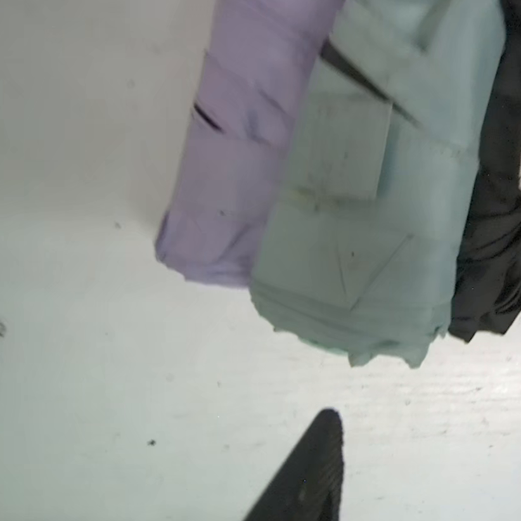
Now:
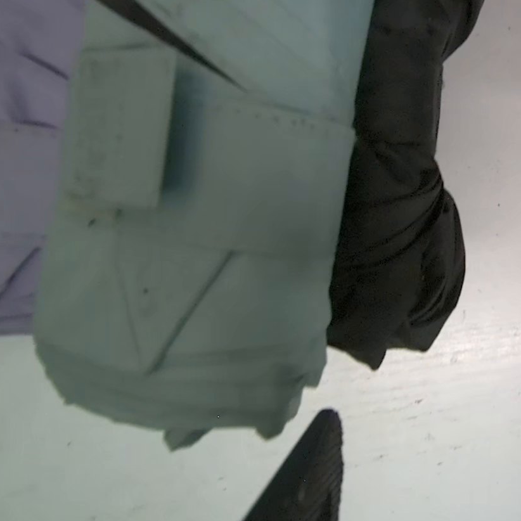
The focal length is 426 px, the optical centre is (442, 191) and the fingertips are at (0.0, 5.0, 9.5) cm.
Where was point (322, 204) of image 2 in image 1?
[458, 211]
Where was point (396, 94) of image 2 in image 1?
[498, 139]
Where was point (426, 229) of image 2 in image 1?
[516, 239]
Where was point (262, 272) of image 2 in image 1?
[423, 252]
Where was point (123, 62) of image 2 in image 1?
[351, 107]
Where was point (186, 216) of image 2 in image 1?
[383, 209]
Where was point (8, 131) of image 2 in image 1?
[243, 143]
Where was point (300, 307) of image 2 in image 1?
[440, 279]
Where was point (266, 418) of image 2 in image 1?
[413, 353]
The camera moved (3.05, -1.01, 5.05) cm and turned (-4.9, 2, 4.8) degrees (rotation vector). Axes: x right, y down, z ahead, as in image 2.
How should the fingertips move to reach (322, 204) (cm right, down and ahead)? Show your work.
In image 1: (458, 211)
Lens distortion: small
Without the rotation = (458, 211) rotated by (4.9, -2, -4.8) degrees = (443, 174)
Shift in x = 443 - 322 = 121 px
Pixels from centre = 443 - 442 = 1 px
Depth = (focal length * move right - pixels from centre * move ahead) / shift = (426 * 3.05 - 1 * 5.05) / 121 = (1299.3 - 5.05) / 121 = 1294.25 / 121 = 10.7 cm
Right of the camera = (x - centre x) * depth / focal length = (322 - 442) * 10.7 / 426 = -3.0 cm
Down from the camera = (y - centre y) * depth / focal length = (204 - 191) * 10.7 / 426 = 0.3 cm
From the fingertips = (right, down, depth) - fingertips = (-3.0, 0.3, 10.7) - (0.0, 5.0, 9.5) = (-3.0, -4.7, 1.2) cm
Would the fingertips close on that exact spot? no
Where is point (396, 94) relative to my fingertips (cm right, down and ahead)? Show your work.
In image 1: (498, 139)
Lens distortion: small
Without the rotation = (498, 139) rotated by (4.9, -2, -4.8) degrees = (478, 98)
Shift in x = 478 - 396 = 82 px
Pixels from centre = 478 - 442 = 36 px
Depth = (focal length * move right - pixels from centre * move ahead) / shift = (426 * 3.05 - 36 * 5.05) / 82 = (1299.3 - 181.8) / 82 = 1117.5 / 82 = 13.6 cm
Right of the camera: about -1.5 cm
Down from the camera: about -2.9 cm
From the fingertips = (right, down, depth) - fingertips = (-1.5, -2.9, 13.6) - (0.0, 5.0, 9.5) = (-1.5, -7.9, 4.1) cm
Would the fingertips close on that exact spot? no
